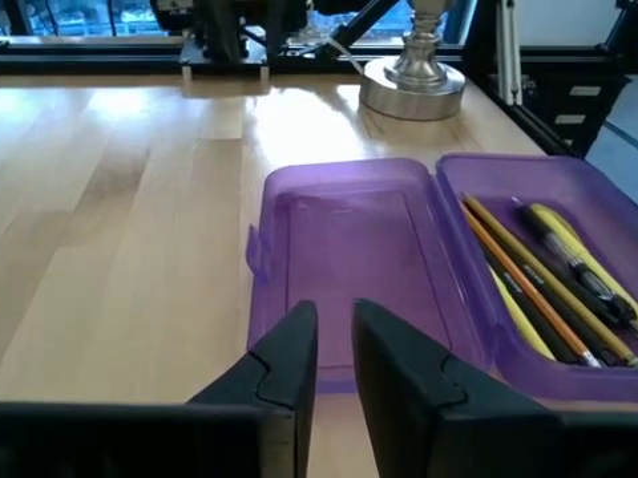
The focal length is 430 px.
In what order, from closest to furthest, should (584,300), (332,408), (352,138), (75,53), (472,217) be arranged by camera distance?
1. (332,408)
2. (584,300)
3. (472,217)
4. (352,138)
5. (75,53)

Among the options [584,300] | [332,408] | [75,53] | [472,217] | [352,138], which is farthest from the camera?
[75,53]

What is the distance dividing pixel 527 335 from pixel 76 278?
0.991ft

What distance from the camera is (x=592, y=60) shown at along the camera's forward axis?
0.650 metres

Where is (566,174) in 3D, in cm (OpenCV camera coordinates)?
(21.0, -5.5, 38.5)

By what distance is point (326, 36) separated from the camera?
637mm

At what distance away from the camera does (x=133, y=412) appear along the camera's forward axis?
0.033 meters

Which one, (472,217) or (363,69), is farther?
(363,69)

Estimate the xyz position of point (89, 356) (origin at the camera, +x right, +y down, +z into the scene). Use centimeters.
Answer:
(-13.7, 7.0, 24.3)

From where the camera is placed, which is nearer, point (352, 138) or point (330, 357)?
point (330, 357)

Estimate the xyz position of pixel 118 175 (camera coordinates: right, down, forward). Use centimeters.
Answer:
(-18.9, -6.0, 39.1)

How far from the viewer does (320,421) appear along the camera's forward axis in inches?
8.98

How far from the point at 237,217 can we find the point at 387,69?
299mm

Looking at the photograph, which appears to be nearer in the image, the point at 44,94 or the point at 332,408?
the point at 332,408

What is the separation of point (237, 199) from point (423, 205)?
6.26 inches

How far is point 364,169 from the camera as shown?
386 millimetres

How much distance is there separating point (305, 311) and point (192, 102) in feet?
1.600

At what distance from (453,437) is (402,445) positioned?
0.065 feet

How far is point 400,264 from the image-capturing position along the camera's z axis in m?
0.322

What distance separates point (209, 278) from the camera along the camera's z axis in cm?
30.1

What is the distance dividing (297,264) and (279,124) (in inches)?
9.27

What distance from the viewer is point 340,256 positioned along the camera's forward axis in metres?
0.325

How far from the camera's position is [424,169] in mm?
376
